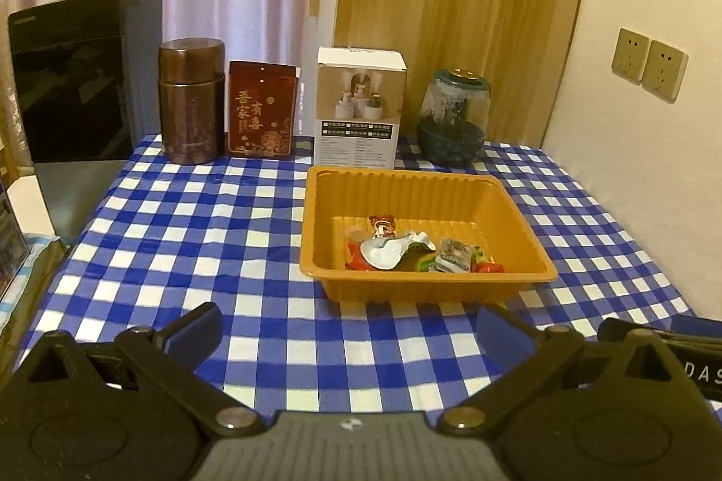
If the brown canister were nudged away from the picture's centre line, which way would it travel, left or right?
left

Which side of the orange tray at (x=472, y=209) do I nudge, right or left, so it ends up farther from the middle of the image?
left

